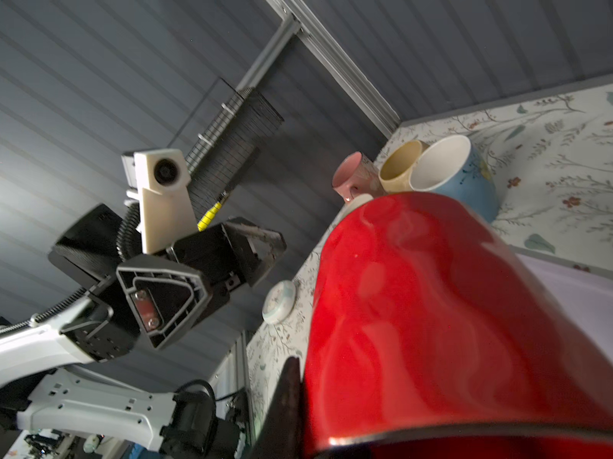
Is the surface at [591, 309] further away from the camera than the surface at [298, 46]? Answer in JSON. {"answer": false}
Would the surface at [468, 167] be farther from the viewpoint than the surface at [150, 192]? Answer in JSON. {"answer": true}
Could you estimate how far the surface at [326, 65] is from the camera? [m] Answer in JSON. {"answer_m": 0.684}
Depth of the surface at [328, 40] from the viewer? [m] Answer in JSON. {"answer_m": 0.650}
